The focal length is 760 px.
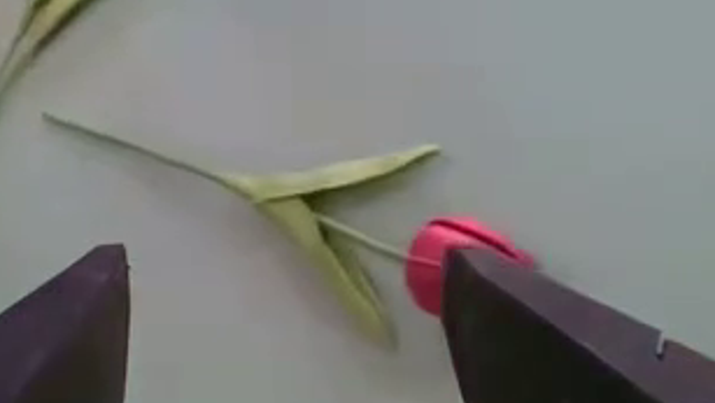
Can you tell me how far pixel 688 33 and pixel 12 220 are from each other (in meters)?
0.366

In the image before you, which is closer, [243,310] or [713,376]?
[713,376]

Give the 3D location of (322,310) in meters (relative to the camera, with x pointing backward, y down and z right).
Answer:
(-0.309, 0.043, -0.015)

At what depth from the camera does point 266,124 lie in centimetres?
36.0

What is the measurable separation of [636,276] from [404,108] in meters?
0.114

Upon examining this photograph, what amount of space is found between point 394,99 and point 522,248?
88 mm

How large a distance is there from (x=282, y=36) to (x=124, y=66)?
116 mm

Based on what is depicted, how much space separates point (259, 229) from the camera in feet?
1.112

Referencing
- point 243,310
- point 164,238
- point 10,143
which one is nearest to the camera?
point 243,310

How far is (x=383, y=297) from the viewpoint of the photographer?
297mm

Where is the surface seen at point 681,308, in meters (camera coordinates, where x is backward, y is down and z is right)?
(-0.248, 0.031, 0.095)

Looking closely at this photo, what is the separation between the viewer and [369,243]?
30.5 centimetres

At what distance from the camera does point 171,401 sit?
32.9 cm

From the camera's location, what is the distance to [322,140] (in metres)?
0.340

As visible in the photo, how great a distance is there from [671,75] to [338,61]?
0.140 metres

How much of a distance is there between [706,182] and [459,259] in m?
0.178

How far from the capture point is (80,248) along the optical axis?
15.59 inches

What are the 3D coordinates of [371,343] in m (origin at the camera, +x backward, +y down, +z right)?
(-0.293, 0.053, 0.004)

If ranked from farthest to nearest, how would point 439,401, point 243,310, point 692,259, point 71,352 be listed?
point 243,310
point 439,401
point 692,259
point 71,352

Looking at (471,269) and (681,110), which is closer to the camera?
(471,269)

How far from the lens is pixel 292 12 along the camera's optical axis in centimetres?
37.8

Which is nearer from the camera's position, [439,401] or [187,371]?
[439,401]

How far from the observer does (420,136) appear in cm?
31.6
